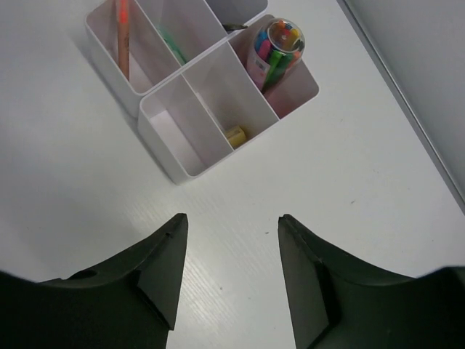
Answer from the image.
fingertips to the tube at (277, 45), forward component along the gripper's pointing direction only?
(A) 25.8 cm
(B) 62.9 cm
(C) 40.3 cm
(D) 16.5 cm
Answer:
D
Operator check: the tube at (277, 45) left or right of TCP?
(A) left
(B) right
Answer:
B
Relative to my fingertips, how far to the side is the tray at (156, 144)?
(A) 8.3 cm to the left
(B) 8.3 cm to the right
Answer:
A
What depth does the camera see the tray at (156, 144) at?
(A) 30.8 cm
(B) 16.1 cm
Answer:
A
